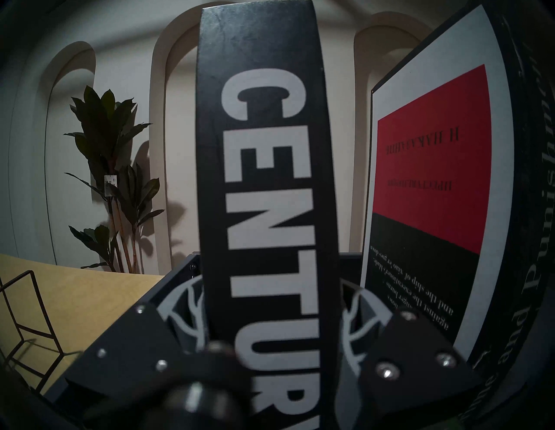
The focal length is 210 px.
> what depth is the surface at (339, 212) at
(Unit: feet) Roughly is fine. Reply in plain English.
It's about 4 feet away.
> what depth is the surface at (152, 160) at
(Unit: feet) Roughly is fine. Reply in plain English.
It's 4 feet away.
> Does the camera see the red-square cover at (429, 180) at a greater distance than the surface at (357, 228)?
nope
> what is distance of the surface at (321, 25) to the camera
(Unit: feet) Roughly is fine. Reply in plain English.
That's 4 feet.
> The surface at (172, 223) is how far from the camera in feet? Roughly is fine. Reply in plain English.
5 feet, roughly.
